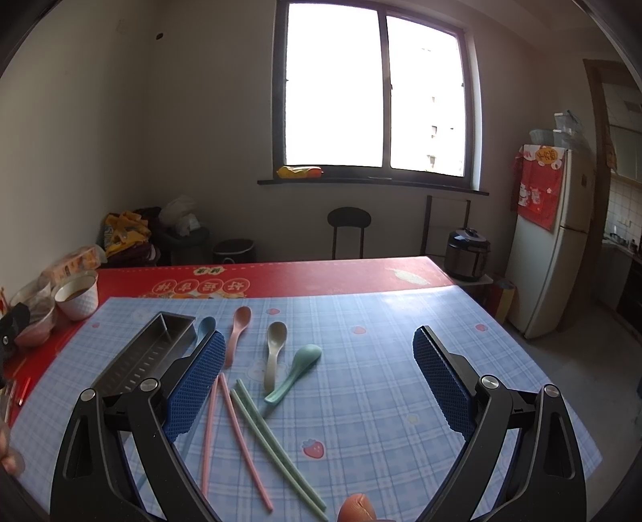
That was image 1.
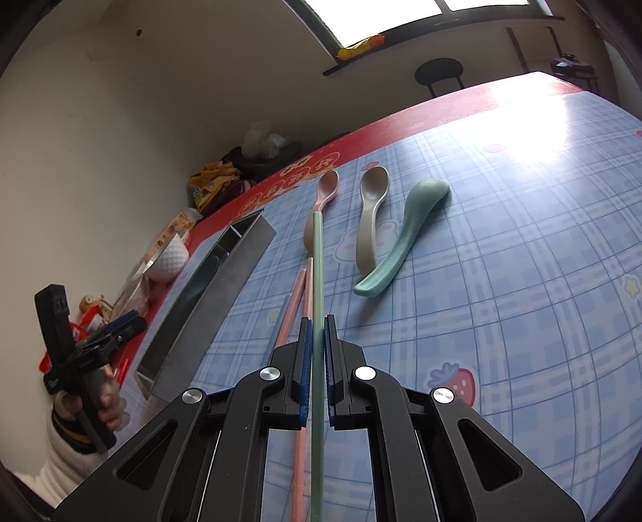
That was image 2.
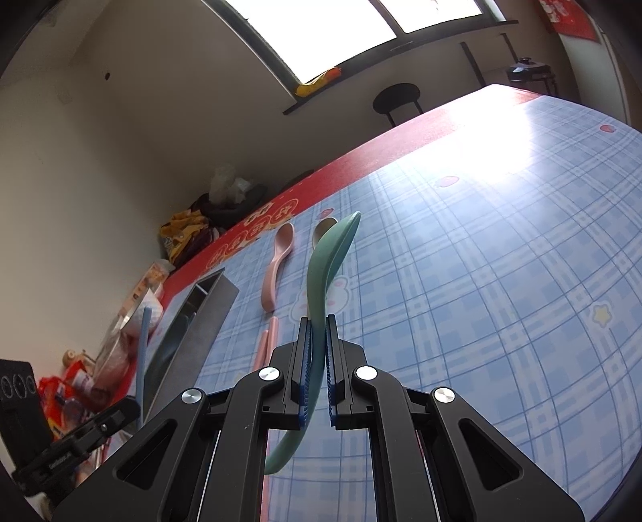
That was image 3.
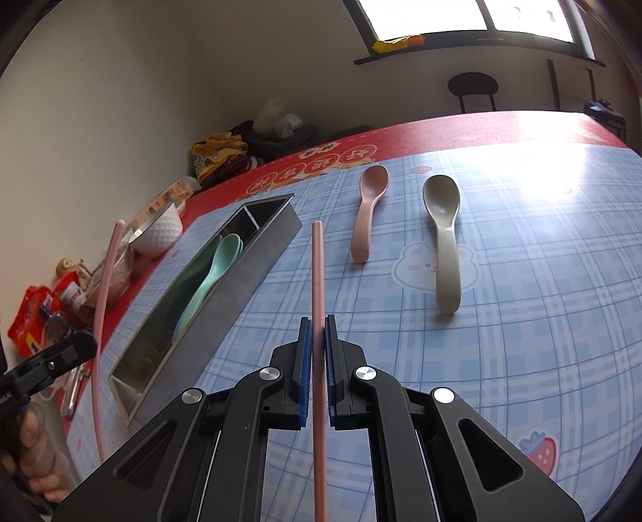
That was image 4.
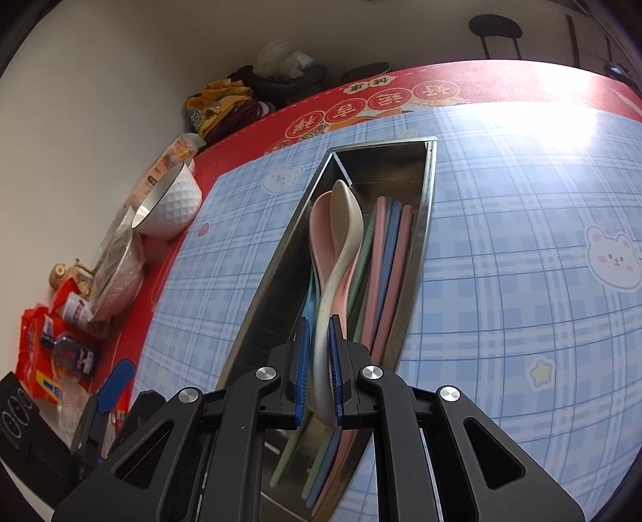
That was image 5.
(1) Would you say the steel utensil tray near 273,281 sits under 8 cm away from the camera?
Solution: no
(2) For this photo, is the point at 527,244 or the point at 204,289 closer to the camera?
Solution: point at 527,244
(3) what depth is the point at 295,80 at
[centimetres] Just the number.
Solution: 76
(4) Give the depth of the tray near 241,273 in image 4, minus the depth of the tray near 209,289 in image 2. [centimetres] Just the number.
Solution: -4
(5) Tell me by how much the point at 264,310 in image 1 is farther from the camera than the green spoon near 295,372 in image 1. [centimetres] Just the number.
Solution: 17
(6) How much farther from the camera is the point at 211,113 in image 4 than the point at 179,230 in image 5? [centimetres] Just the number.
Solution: 70
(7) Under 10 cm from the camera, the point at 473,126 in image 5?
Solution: no
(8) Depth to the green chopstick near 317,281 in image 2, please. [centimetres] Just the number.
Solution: 15
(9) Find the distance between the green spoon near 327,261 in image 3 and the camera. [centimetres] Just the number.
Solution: 12
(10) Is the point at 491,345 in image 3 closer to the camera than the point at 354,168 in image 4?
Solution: yes
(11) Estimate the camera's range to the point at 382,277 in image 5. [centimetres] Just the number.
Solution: 16
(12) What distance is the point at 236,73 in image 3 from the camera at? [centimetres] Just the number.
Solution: 94
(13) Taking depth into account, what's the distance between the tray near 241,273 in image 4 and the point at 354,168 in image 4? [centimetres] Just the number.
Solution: 25
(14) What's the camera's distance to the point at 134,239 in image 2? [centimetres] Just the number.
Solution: 81
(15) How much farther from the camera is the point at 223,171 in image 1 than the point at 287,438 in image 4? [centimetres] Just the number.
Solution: 115
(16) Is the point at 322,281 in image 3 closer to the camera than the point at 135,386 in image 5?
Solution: yes
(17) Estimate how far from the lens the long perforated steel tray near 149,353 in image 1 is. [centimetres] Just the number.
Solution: 36
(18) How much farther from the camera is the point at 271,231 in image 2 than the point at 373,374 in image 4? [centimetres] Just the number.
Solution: 27
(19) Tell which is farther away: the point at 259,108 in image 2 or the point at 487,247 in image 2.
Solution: point at 259,108 in image 2
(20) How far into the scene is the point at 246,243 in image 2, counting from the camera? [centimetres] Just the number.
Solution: 31
